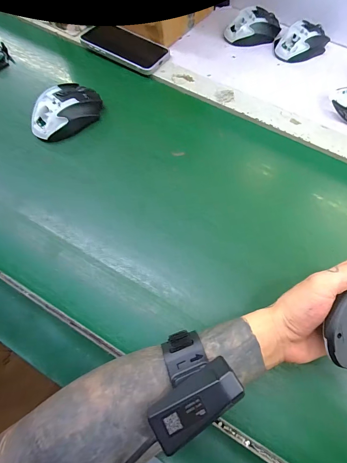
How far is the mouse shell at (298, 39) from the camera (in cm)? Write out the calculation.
Opposite edges: (274, 41), (329, 41)
Actual size ≈ 10.9 cm
Size in the image = 329 - 274 = 55 px
Focal length ≈ 260 px
Depth = focal length × actual size / size in the image = 260 × 10.9 / 55 = 51.5 cm
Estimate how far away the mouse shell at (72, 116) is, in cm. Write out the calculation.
Opposite edges: (31, 113), (101, 113)
Actual size ≈ 10.9 cm
Size in the image = 101 - 31 = 70 px
Depth = focal length × actual size / size in the image = 260 × 10.9 / 70 = 40.5 cm
